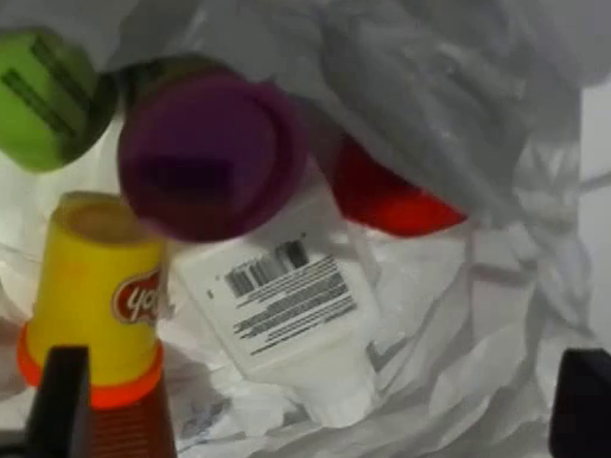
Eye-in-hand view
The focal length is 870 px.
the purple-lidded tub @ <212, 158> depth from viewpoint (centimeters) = 23.4
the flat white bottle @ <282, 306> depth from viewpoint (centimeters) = 29.4
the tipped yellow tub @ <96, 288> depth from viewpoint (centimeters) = 26.1
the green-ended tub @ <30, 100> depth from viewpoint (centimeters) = 21.1
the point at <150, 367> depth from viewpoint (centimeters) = 29.1
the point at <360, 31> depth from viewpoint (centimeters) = 21.0
